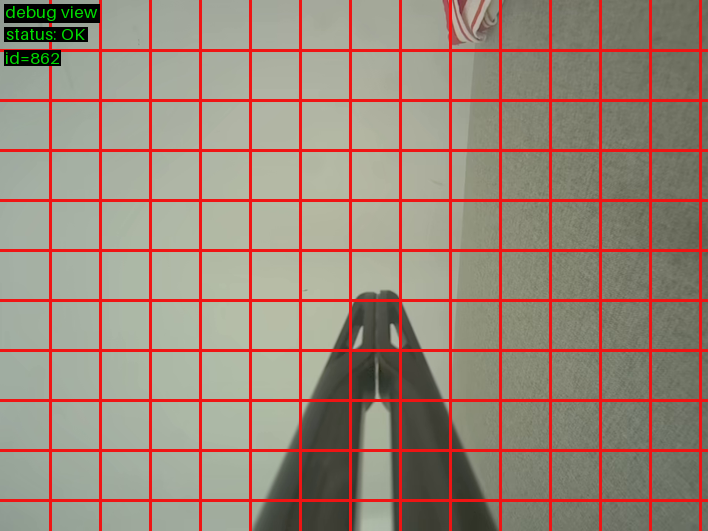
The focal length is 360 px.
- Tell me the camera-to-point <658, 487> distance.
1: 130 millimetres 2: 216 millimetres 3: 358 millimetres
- 1
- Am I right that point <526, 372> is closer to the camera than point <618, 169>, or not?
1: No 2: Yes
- 1
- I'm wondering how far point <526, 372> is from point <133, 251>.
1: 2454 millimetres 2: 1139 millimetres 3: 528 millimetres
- 3
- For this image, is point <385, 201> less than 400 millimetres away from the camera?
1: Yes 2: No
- 2
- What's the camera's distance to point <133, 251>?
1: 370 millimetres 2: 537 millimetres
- 2
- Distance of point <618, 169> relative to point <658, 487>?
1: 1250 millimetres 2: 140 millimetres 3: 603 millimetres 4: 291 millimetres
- 2
